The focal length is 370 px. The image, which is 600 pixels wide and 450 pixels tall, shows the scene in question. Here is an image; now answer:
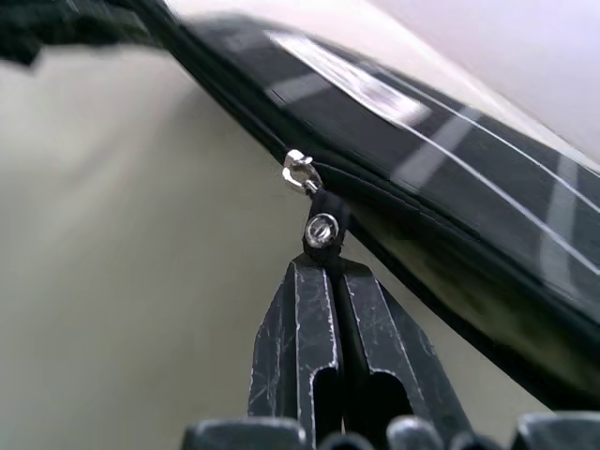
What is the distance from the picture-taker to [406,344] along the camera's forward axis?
6.2 centimetres

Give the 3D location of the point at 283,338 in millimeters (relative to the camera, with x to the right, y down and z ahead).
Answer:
(-2, 19, 63)

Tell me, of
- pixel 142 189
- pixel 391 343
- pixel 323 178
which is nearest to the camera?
pixel 391 343

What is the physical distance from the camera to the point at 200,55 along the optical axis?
12.8 centimetres

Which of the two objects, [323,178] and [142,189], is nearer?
[323,178]

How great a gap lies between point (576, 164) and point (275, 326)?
0.14 metres

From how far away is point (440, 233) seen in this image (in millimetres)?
84

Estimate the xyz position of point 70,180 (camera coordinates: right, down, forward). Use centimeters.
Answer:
(-10.7, -2.1, 17.5)

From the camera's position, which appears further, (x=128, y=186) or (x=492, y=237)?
(x=128, y=186)

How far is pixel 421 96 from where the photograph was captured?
0.14 m

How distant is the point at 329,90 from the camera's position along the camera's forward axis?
122 mm

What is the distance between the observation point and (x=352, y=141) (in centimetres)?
10.2

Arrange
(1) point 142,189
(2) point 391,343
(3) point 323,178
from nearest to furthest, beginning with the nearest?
(2) point 391,343, (3) point 323,178, (1) point 142,189

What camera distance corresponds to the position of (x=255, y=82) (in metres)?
0.12

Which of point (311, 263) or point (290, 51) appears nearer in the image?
point (311, 263)

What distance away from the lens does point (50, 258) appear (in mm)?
160

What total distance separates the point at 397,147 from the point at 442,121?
0.113ft

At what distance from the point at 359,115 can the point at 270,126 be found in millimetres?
28

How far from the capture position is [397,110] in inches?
4.87

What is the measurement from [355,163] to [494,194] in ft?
0.12

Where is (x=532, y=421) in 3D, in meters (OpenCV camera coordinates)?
(0.031, 0.025, 0.047)

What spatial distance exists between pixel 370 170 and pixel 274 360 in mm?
55

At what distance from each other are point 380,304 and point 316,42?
12.1cm
